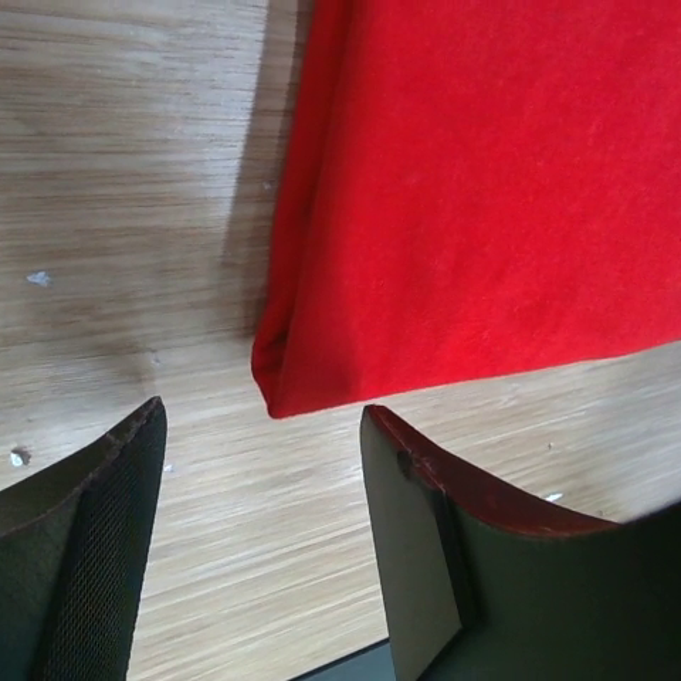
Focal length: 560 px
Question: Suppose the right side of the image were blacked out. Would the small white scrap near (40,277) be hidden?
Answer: no

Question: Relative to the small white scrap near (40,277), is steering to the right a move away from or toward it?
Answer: away from

